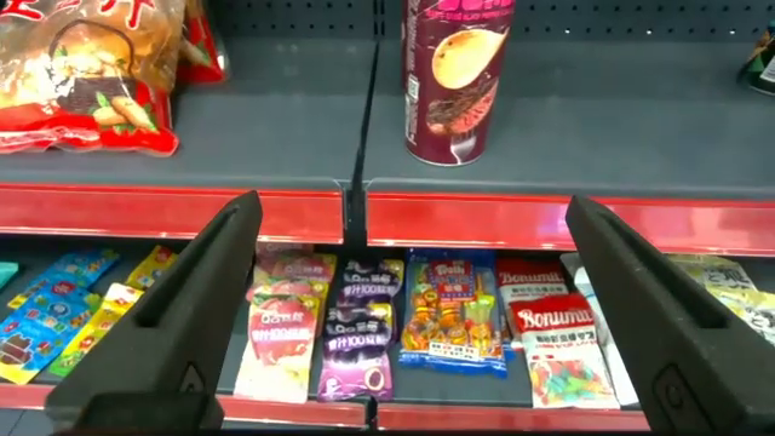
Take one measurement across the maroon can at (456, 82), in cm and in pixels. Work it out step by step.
Actual span ≈ 6.1 cm
Opposite edges: (405, 81), (496, 83)
Span in pixels = √((496 - 405)² + (83 - 81)²) = 91 px
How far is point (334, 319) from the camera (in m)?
0.656
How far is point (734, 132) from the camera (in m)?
0.334
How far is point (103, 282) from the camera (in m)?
0.726
